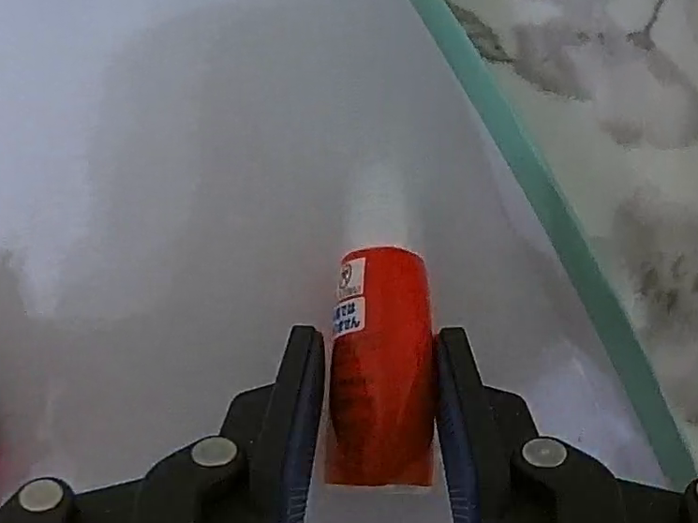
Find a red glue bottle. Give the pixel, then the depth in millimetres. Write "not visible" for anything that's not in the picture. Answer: x=380, y=357, 109 mm
